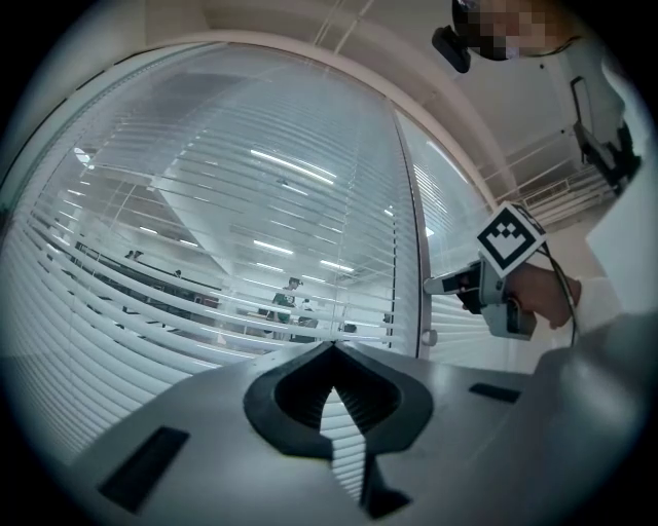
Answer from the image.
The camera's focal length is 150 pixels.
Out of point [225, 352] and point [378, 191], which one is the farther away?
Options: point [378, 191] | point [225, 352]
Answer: point [378, 191]
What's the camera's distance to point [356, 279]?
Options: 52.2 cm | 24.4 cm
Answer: 24.4 cm
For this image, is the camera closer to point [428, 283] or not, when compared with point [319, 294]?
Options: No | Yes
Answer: No
